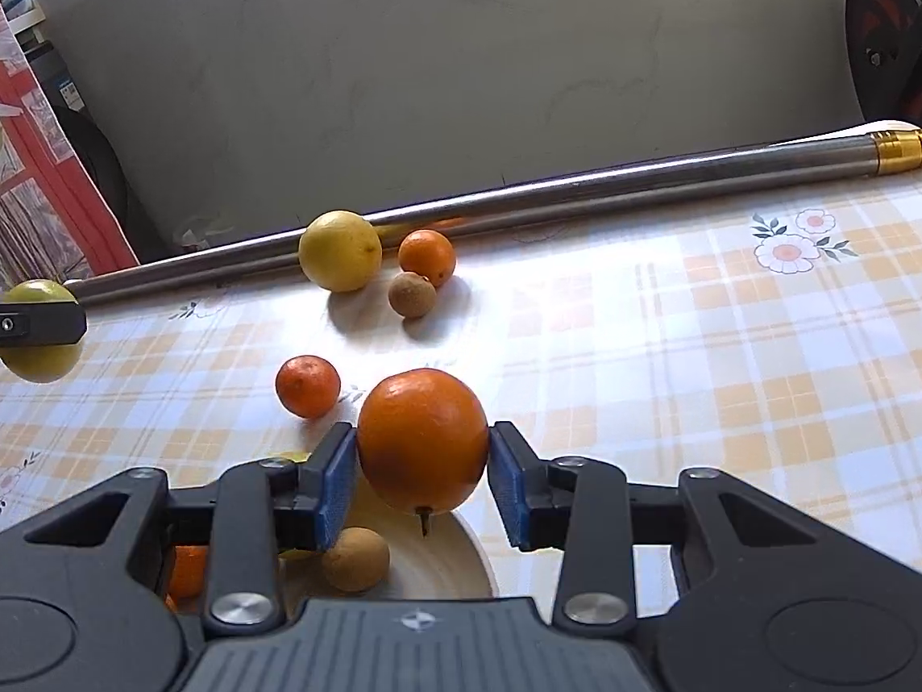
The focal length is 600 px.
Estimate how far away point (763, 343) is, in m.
0.259
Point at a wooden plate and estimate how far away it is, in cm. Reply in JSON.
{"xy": [463, 562], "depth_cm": 20.6}
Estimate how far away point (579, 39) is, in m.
1.233
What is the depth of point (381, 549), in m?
0.223
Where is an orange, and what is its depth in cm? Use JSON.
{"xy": [423, 449], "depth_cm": 13.0}
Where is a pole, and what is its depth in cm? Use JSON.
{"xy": [665, 167], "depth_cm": 37.5}
